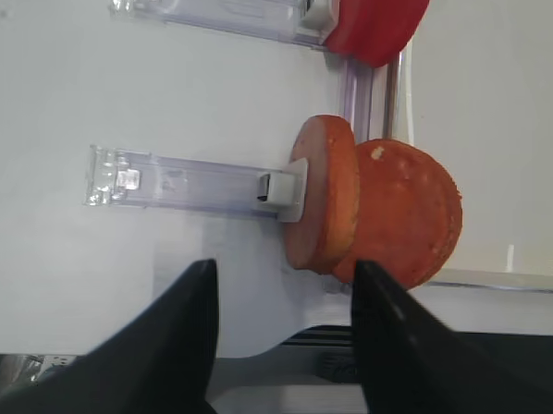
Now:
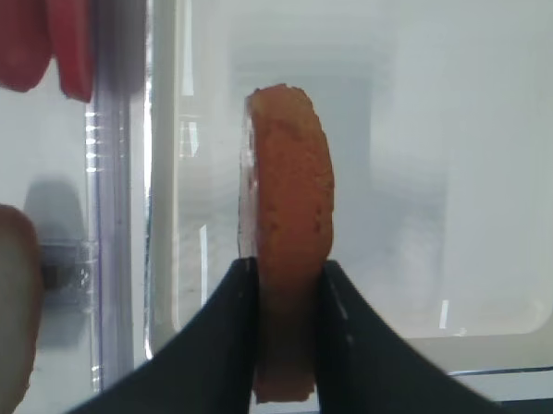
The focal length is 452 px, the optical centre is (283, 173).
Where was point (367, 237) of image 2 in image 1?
[506, 193]
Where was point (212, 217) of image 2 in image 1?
hidden
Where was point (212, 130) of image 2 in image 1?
[413, 107]
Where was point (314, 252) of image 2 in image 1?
moved
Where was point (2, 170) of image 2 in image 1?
[282, 118]
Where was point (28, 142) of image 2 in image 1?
[301, 101]
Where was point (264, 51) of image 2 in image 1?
[447, 60]
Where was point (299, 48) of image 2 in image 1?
[467, 61]
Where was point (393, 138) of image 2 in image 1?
[522, 125]
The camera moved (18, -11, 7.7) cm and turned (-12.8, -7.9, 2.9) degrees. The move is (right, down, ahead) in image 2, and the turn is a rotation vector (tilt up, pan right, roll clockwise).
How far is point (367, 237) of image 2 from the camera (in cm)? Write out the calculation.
Same point in image 1: (506, 193)
Lens distortion: small
With the camera's turn undone = (506, 193) rotated by (12.8, 7.9, -2.9) degrees = (593, 74)
Parallax in x = 593 − 367 = 226 px
Pixels from centre = 593 − 283 = 310 px
Depth = (focal length × move right − pixels from centre × move ahead) / parallax = (452 × 18 − 310 × 7.7) / 226 = (8136 − 2387) / 226 = 5749 / 226 = 25.4 cm
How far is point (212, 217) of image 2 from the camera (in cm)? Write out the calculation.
Same point in image 1: hidden, so can't triangulate
Depth by eye ≈ 24.6 cm
